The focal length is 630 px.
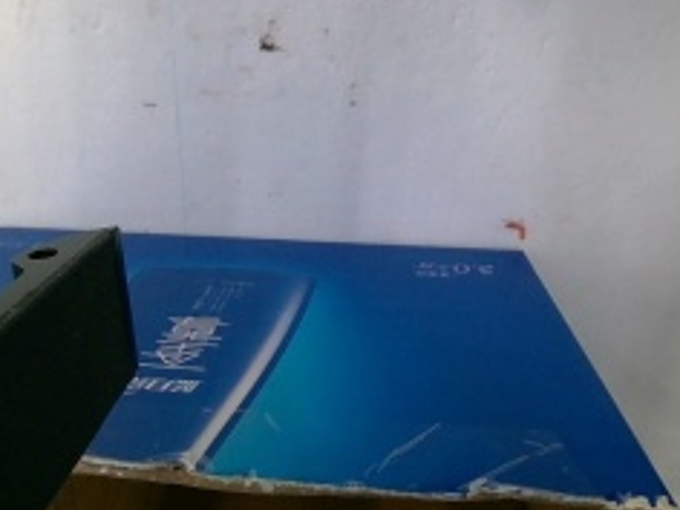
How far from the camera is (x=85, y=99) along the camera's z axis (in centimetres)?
27.3

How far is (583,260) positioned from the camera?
28.3cm

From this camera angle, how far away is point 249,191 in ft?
0.924

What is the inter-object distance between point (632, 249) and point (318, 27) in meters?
0.171

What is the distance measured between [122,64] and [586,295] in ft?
0.758

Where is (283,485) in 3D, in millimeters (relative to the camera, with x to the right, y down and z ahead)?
(-12, 49, 135)

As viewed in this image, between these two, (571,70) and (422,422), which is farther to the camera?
(571,70)

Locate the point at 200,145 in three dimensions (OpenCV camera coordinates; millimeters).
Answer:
(-61, -48, 276)

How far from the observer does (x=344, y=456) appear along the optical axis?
0.142 metres

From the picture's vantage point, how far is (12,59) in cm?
27.0

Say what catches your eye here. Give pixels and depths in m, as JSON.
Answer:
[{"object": "blue box", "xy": [338, 367], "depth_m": 0.179}]

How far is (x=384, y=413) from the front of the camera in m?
0.158

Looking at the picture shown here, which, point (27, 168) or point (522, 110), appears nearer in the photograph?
point (522, 110)

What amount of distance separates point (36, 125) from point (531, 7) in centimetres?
21.8

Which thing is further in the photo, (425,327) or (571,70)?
(571,70)

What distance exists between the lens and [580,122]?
0.263 metres

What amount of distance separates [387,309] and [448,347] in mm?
31

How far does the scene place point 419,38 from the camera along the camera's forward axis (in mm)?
256
